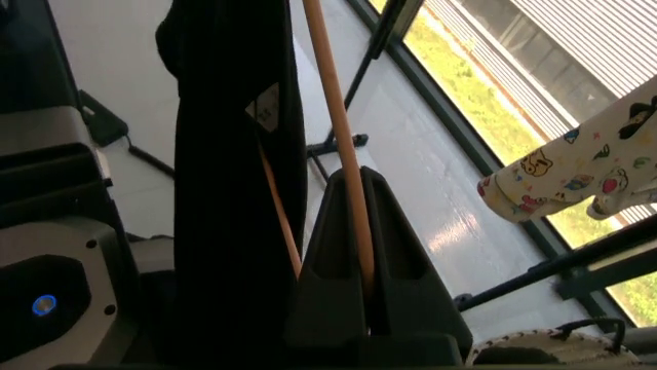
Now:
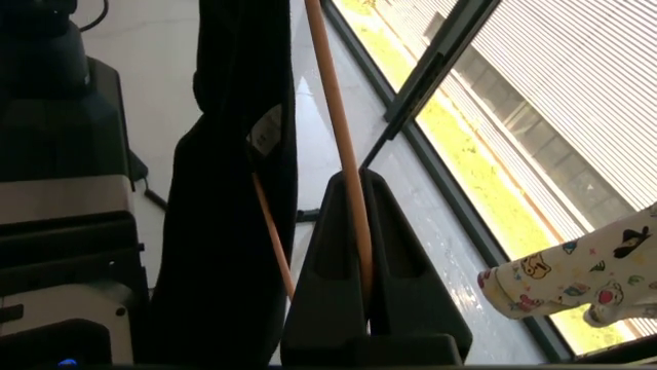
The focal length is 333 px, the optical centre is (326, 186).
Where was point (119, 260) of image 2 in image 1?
[86, 197]
